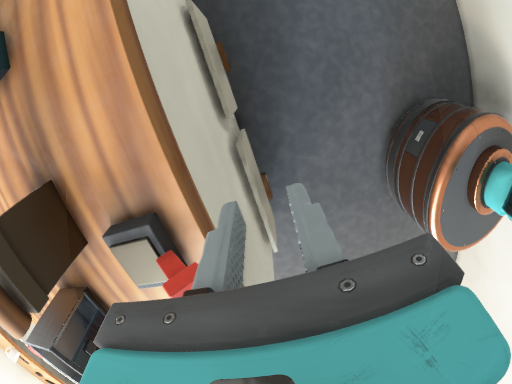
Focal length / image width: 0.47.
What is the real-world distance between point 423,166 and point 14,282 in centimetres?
101.1

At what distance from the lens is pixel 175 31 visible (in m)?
0.41

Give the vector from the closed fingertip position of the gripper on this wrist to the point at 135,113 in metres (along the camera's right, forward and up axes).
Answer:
(-0.115, 0.040, 0.080)

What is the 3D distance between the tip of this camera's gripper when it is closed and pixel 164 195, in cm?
12.3

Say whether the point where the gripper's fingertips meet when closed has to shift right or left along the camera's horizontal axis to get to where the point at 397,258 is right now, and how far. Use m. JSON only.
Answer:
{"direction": "right", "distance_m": 0.032}

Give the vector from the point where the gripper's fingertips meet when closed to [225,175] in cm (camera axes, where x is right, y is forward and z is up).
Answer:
(-7.4, 38.3, 4.6)

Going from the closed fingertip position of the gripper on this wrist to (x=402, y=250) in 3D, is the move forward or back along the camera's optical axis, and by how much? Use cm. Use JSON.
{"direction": "back", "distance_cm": 9.6}

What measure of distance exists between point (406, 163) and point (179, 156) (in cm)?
88.1

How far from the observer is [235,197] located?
1.879ft

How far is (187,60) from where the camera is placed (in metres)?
0.46

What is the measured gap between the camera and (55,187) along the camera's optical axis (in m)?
0.22

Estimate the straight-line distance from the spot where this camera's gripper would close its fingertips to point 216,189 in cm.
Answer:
29.6

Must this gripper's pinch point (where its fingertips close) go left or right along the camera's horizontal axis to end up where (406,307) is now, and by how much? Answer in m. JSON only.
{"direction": "right", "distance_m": 0.028}

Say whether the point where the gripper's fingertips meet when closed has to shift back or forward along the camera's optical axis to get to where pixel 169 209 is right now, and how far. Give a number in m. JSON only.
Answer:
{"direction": "forward", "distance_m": 0.083}

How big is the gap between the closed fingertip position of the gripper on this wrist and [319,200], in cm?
102.7

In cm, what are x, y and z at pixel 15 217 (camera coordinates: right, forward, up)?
(-24.3, 15.7, -2.6)

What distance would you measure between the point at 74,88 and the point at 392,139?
1.08 m

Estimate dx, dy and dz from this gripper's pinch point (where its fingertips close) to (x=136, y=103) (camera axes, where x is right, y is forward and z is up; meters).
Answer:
(-0.113, 0.036, 0.089)

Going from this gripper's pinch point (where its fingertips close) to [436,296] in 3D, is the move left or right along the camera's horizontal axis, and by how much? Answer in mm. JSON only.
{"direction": "right", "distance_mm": 35}

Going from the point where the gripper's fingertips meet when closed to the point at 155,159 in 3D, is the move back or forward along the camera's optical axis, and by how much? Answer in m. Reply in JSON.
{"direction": "forward", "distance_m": 0.060}
